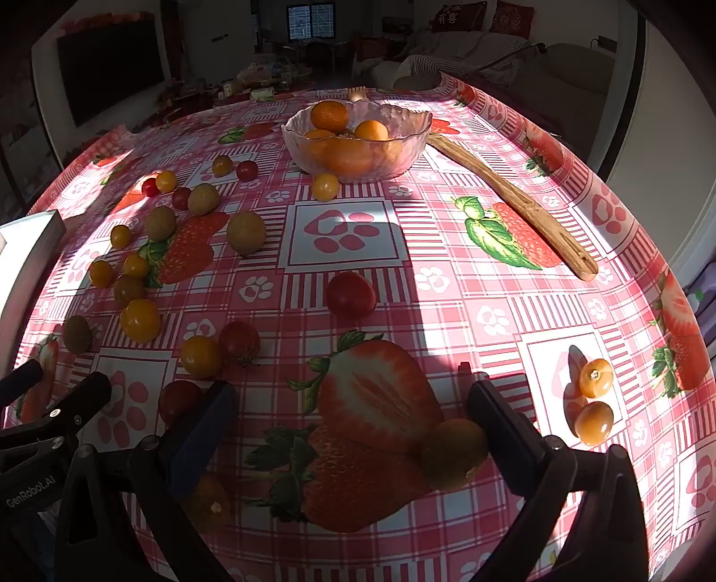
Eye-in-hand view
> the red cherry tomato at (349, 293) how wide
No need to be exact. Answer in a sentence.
The breadth of the red cherry tomato at (349, 293) is about 2 cm.
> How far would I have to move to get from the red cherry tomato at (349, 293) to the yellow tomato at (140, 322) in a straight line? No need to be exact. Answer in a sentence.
A string stretched from the red cherry tomato at (349, 293) to the yellow tomato at (140, 322) would measure 11 cm.
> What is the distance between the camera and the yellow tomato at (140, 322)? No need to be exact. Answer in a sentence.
The photo places the yellow tomato at (140, 322) at a depth of 11 cm.
